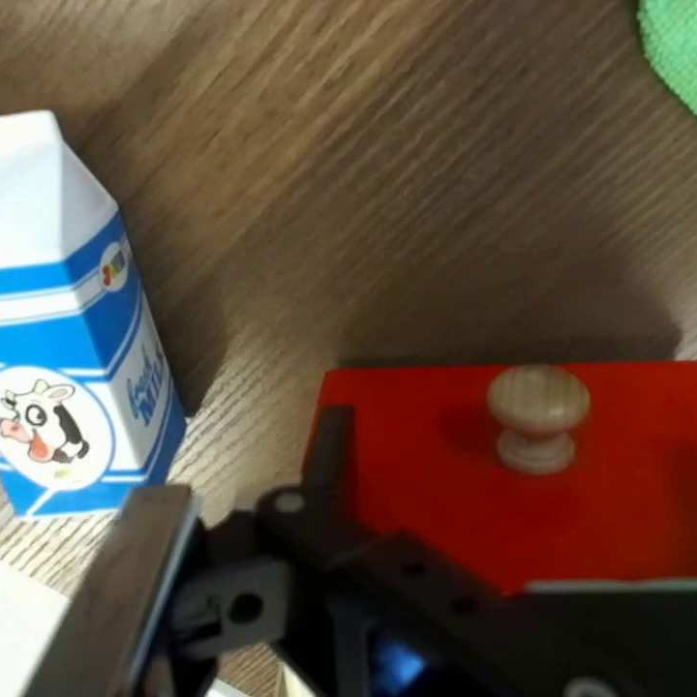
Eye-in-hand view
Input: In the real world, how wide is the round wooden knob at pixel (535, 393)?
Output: 20 millimeters
